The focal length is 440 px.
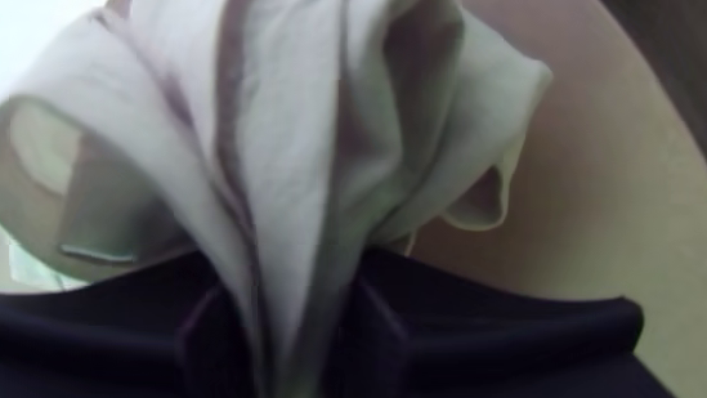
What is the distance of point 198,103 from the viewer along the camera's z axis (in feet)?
0.24

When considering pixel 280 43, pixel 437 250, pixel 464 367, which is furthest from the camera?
pixel 437 250

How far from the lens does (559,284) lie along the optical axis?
121 mm

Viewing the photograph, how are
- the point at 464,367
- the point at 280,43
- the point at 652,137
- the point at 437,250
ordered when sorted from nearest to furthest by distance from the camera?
the point at 464,367 → the point at 280,43 → the point at 652,137 → the point at 437,250

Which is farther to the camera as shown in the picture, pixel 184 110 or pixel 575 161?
pixel 575 161

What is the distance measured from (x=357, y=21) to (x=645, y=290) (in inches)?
4.32

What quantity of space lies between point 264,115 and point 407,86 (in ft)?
0.09

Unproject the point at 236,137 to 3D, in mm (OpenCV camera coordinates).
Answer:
(-20, -11, 75)

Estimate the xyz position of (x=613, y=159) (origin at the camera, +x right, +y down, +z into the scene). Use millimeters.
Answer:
(73, -8, 109)

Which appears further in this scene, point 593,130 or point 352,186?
point 593,130

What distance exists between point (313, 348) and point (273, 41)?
0.188ft

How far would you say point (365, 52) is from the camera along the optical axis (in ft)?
0.23

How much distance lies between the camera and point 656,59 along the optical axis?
0.74 metres

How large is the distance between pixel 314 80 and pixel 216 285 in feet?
0.12

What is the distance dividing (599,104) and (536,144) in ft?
0.07

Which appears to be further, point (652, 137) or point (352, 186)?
point (652, 137)

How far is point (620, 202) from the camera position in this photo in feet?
0.36

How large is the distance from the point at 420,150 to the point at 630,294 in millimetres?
84

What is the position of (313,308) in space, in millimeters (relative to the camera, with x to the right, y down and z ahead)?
(-7, 20, 79)

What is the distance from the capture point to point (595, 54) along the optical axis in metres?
0.11

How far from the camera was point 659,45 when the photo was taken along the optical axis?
0.73m

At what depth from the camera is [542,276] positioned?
12.3 centimetres

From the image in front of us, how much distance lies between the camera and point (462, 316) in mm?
56
